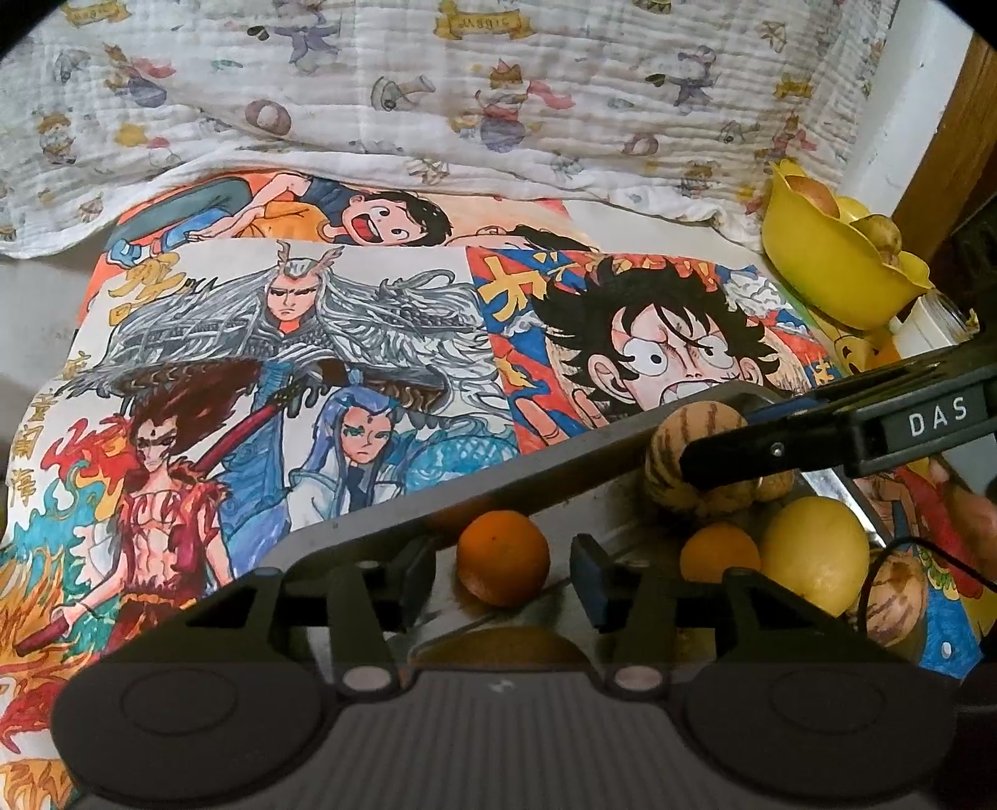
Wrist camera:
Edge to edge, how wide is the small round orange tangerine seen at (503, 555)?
About 32mm.
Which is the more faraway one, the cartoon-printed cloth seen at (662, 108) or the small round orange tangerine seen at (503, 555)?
the cartoon-printed cloth
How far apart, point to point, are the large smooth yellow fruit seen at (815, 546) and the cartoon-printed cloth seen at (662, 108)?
Approximately 365mm.
